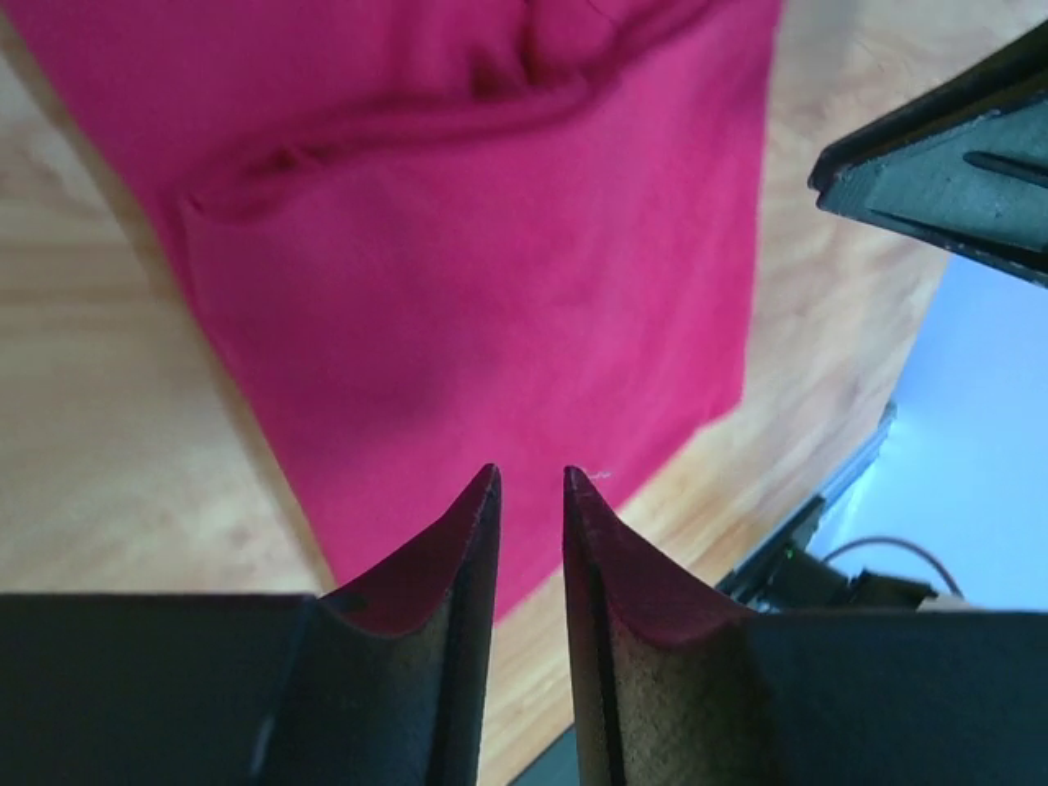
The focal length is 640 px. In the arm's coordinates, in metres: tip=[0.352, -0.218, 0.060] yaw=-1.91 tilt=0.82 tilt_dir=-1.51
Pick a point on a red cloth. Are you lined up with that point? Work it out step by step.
Red cloth: at (456, 225)
Spot straight below the gripper: (419, 410)
Gap right in the picture ≈ 0.010 m
Gap up in the picture ≈ 0.051 m
Picture right, in the arm's axes = (cos(yaw), sin(yaw)) = (cos(-1.91), sin(-1.91)) = (-0.333, -0.943)
Picture up, in the arm's axes = (-sin(yaw), cos(yaw)) = (0.943, -0.333)
Move = gap right · picture right + gap up · picture up = 0.010 · (-0.333, -0.943) + 0.051 · (0.943, -0.333) = (0.045, -0.026) m
Target = tip + move = (0.352, -0.218) + (0.045, -0.026) = (0.397, -0.244) m
Distance to move = √(0.045² + (-0.026)²) = 0.052 m
Lined up (within 0.02 m)? 0.052 ≥ 0.02, so no
